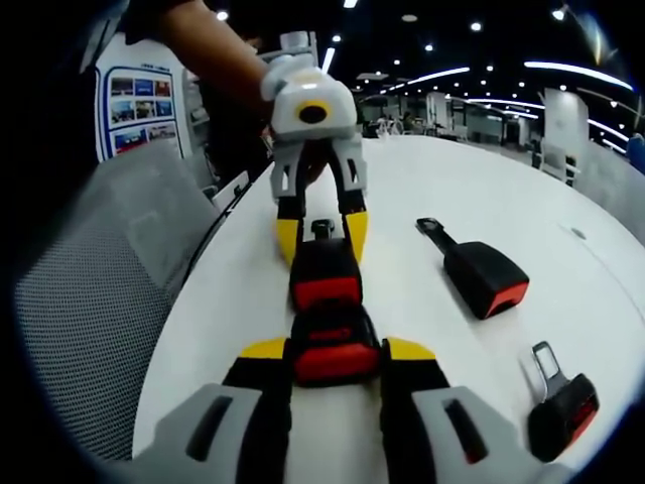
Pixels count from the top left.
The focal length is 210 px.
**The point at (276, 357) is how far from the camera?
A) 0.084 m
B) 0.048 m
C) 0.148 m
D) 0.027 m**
A

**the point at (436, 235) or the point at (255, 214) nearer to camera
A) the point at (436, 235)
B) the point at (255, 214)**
A

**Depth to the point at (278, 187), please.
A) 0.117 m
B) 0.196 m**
B

